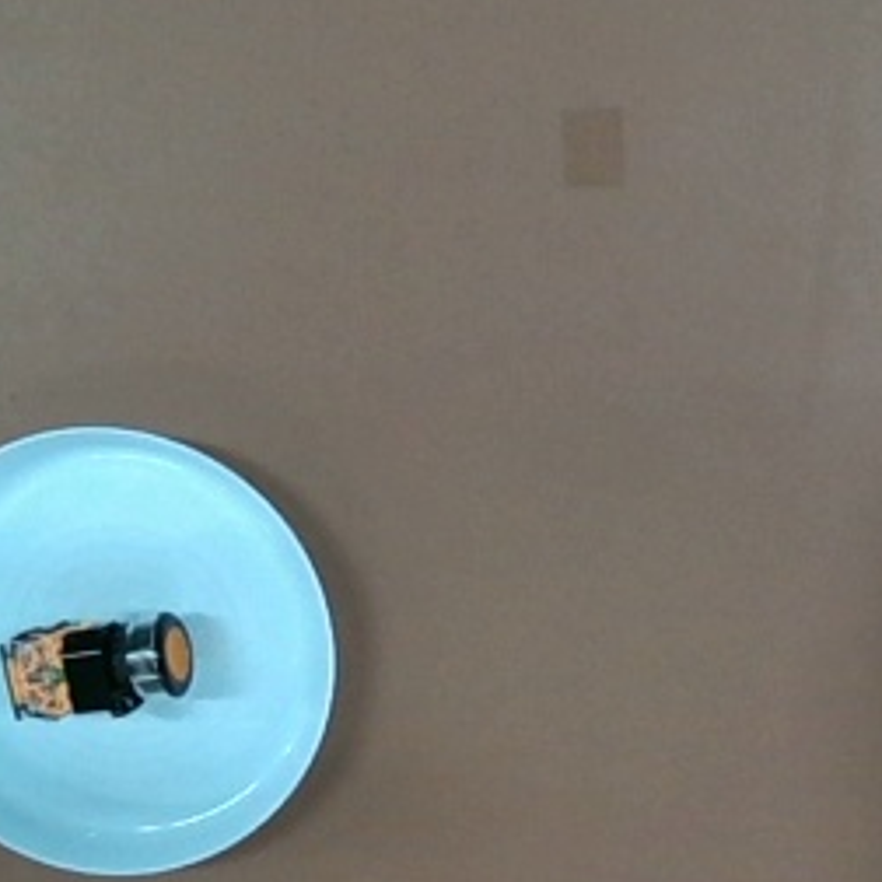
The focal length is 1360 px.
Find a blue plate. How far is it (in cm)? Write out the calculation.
Location: (85, 523)
Edge pixels: (106, 428), (106, 873)
Span in the image = 873 - 428 = 445 px
Real span ≈ 18.5 cm
Distance from the camera = focal length × real span / span in the image = 1360 × 18.5 / 445 = 56.5 cm
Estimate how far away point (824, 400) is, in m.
0.545
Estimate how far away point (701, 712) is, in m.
0.566
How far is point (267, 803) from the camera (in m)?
0.556
